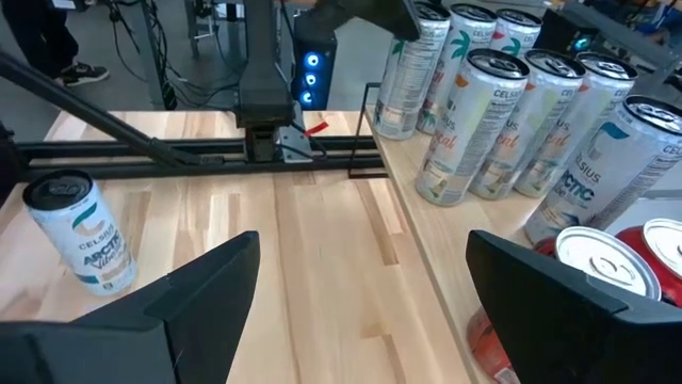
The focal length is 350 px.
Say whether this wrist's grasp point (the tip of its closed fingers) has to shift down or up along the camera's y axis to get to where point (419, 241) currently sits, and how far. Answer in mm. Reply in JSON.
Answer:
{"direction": "down", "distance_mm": 34}

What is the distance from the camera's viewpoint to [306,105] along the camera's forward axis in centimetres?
215.4

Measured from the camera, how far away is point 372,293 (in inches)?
18.09

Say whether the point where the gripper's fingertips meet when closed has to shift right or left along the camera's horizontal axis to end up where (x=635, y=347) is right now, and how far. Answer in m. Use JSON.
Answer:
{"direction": "right", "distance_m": 0.036}

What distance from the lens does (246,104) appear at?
0.49 metres

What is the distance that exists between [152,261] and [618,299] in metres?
0.49

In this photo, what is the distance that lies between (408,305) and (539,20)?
379 mm

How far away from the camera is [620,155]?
265 millimetres

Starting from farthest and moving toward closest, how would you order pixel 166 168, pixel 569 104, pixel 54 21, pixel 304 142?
1. pixel 54 21
2. pixel 304 142
3. pixel 166 168
4. pixel 569 104

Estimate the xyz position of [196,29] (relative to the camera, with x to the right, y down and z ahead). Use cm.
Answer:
(-95.8, -107.8, 232.0)

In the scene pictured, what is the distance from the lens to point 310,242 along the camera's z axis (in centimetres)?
50.4

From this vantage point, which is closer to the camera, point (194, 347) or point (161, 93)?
point (194, 347)

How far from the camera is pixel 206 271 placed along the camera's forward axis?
77mm

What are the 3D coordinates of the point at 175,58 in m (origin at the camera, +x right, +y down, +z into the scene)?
(-1.071, -0.859, 2.256)

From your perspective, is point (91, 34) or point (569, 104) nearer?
point (569, 104)

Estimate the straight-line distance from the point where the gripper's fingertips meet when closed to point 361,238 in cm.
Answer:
41.8

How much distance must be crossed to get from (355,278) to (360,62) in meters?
2.65

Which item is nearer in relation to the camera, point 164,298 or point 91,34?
point 164,298

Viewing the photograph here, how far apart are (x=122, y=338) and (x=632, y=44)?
11.946ft

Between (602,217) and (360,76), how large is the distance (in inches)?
99.83

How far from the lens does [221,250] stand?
90mm

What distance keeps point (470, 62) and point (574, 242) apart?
166 millimetres

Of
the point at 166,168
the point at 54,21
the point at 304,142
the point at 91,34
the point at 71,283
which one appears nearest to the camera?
the point at 71,283

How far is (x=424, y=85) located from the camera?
1.334 ft

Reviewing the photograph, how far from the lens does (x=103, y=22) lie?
262.1 cm

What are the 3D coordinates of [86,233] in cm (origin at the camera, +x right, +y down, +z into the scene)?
(-24.5, 4.3, 33.4)

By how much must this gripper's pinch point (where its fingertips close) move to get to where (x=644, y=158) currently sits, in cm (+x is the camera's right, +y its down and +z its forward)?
(21.8, -4.2, 14.7)
